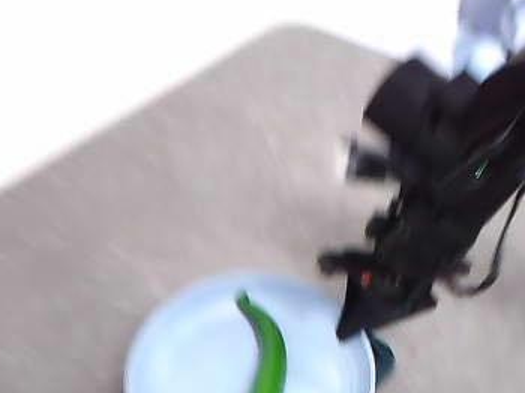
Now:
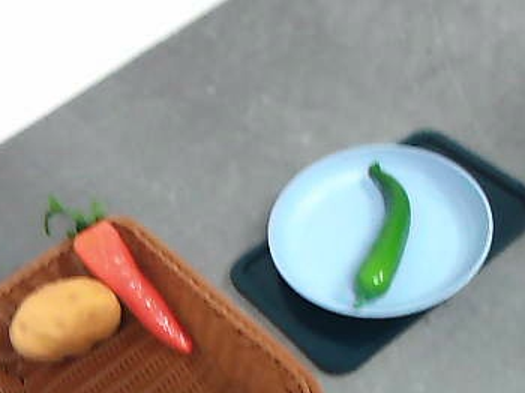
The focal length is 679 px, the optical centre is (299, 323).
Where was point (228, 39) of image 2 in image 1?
[75, 186]
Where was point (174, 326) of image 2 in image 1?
out of view
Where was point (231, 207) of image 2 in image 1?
[78, 369]
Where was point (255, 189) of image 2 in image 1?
[105, 348]
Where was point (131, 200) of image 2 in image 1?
out of view
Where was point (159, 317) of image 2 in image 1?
out of view
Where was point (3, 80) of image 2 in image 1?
out of view
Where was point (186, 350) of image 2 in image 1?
out of view
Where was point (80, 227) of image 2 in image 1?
out of view
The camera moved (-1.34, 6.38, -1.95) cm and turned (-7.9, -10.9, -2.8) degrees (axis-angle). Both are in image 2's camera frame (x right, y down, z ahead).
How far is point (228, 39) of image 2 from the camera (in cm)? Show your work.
Same point in image 1: (75, 186)
Lens distortion: small
With the camera's turn undone = (75, 186) rotated by (7.9, 10.9, 2.8) degrees = (215, 85)
Disparity in y = 85 - 39 = 46 px
Pixels from centre = 85 - 323 = -238 px
Depth = (focal length * move down - pixels from centre * move ahead) / disparity = (679 * 6.38 - (-238) * (-1.95)) / 46 = (4332.02 - 464.1) / 46 = 3867.92 / 46 = 84.1 cm
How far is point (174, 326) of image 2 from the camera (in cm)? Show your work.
Same point in image 1: out of view, so can't triangulate
Estimated depth ~ 57.5 cm
